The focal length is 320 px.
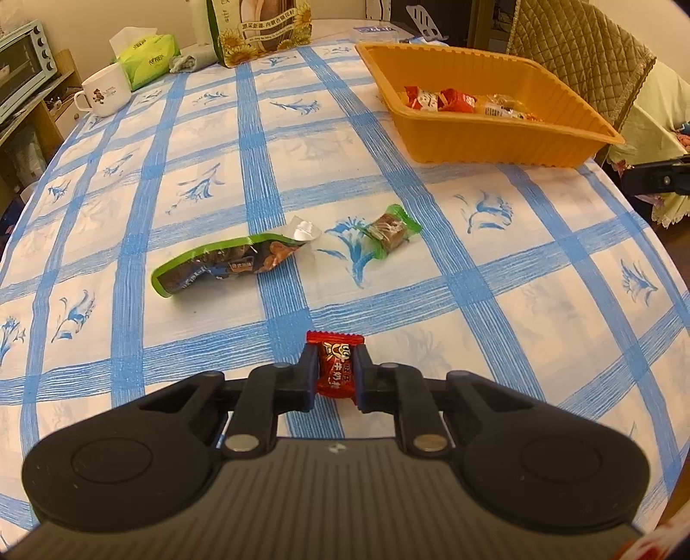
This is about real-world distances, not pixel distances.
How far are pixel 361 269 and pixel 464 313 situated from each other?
0.245 feet

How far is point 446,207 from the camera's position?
24.7 cm

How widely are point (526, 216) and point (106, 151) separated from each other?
0.515 m

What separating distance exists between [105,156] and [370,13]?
1103mm

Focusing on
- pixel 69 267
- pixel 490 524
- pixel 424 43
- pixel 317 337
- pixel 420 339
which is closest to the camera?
pixel 490 524

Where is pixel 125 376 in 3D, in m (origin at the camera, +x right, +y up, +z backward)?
(-0.142, -0.070, -0.175)

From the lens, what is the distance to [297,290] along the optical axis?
0.208 m

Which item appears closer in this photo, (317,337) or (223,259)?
(317,337)

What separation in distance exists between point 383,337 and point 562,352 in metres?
0.127

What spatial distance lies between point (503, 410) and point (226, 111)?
42.4 centimetres

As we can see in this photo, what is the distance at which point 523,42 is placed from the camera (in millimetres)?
624

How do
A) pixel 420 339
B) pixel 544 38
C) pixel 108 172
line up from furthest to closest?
pixel 544 38
pixel 108 172
pixel 420 339

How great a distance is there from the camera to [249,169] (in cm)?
28.5

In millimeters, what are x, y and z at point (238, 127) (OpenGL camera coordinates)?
(-113, 168, -334)

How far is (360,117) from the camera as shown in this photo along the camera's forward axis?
0.331 m

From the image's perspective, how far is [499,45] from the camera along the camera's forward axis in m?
2.231

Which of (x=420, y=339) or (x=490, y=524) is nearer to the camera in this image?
(x=490, y=524)

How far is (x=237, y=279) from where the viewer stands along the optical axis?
0.705 ft

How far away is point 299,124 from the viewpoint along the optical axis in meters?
0.327

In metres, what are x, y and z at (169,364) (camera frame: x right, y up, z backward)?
(-0.107, -0.059, -0.181)

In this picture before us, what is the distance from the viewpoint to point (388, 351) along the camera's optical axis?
0.183 meters

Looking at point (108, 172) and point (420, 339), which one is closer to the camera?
point (420, 339)

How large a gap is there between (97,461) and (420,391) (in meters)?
0.083
